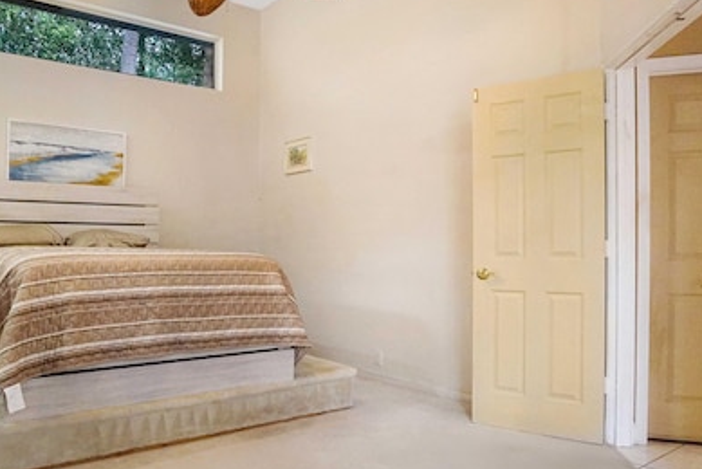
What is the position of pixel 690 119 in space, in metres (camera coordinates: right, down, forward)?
(1.95, -0.66, 3.48)

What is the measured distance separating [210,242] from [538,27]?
3414 mm

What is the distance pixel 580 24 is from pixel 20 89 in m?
4.11

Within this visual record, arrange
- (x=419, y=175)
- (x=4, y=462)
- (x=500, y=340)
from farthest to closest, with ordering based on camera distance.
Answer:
1. (x=419, y=175)
2. (x=500, y=340)
3. (x=4, y=462)

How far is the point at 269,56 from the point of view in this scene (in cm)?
558

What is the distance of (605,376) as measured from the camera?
3158 mm

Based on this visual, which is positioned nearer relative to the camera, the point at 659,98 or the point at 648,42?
the point at 648,42

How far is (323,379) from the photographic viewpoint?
3.36 metres

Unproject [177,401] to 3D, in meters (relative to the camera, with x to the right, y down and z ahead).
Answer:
(-0.91, 0.87, 2.71)

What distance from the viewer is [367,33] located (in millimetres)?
4605

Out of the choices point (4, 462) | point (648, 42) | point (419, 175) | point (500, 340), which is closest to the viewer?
point (4, 462)

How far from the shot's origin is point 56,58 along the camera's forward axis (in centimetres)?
441

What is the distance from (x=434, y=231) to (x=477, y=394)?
1202mm

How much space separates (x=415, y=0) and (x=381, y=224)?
5.67 ft

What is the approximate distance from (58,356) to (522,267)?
2563mm

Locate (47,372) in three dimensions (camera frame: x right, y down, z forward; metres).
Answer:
(-1.37, 0.62, 2.26)

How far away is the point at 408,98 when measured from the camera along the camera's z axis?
427cm

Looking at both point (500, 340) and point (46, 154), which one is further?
point (46, 154)

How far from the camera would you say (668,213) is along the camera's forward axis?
3.49 m

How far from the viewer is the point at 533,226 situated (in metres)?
3.32

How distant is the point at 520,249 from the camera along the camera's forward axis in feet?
11.0

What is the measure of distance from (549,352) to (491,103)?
1510mm
